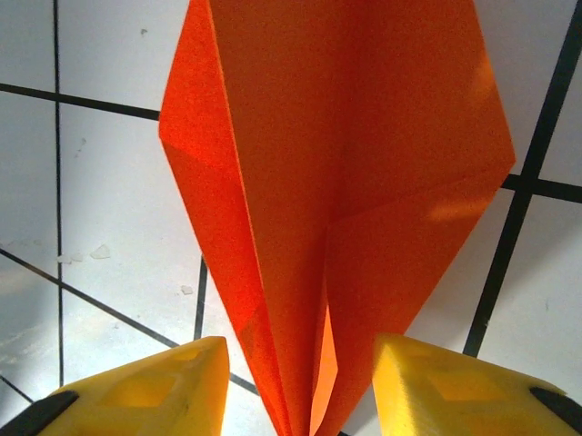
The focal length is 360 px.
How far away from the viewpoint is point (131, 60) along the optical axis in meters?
0.147

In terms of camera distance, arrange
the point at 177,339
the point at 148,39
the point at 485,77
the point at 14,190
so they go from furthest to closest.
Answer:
the point at 14,190 > the point at 177,339 > the point at 148,39 > the point at 485,77

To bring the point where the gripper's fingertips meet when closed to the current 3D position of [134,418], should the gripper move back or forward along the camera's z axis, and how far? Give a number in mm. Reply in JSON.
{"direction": "back", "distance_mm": 35}

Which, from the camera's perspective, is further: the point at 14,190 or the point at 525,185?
the point at 14,190

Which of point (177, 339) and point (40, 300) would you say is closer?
point (177, 339)

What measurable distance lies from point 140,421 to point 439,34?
0.104 meters

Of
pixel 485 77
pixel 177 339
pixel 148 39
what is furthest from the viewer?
pixel 177 339

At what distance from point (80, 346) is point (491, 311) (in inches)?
8.16

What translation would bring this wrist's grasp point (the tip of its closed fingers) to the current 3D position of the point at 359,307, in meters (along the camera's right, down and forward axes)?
(0.016, -0.012, 0.000)

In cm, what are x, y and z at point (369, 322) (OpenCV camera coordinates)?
(2.1, 2.6, 9.3)

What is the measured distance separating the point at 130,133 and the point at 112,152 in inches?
0.59

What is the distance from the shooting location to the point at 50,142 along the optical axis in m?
0.182

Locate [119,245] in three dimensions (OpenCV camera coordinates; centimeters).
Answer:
(-8.1, 1.1, 17.0)

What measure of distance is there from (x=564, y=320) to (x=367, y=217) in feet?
0.188

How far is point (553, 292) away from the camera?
0.093 m

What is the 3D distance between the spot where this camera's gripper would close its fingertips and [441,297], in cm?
4.6

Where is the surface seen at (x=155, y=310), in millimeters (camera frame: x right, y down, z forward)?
(-63, 41, 166)

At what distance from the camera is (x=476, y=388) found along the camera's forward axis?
0.226ft

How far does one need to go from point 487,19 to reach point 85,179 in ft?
0.571

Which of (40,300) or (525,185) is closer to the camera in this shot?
(525,185)

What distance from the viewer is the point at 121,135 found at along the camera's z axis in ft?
0.516

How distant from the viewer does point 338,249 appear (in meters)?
0.094

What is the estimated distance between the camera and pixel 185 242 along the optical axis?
0.150 m

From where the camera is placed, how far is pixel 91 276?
0.607 ft

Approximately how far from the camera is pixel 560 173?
0.288 feet

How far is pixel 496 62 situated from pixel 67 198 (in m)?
0.193

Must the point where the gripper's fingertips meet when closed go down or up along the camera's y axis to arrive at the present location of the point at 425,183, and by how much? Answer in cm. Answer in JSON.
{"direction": "up", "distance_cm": 4.4}
